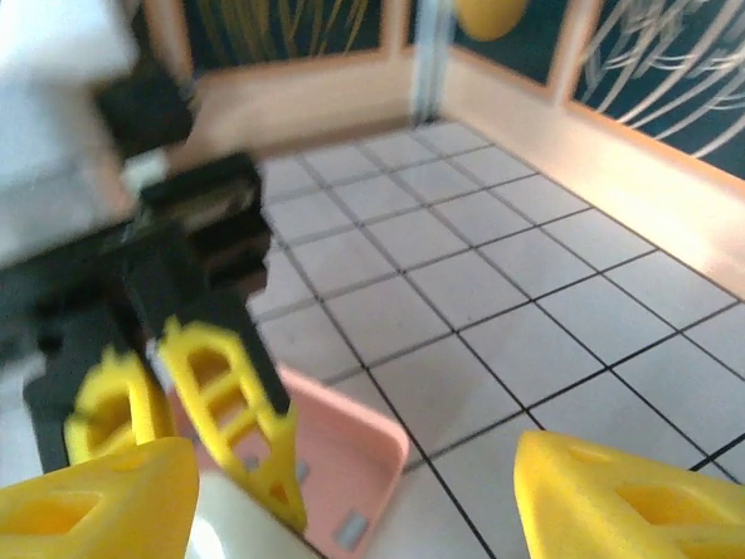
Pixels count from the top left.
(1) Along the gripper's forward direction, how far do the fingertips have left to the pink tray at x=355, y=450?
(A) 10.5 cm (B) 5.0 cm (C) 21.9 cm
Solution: (C)
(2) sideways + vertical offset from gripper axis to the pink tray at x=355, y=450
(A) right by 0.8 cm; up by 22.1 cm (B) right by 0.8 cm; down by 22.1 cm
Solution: (B)
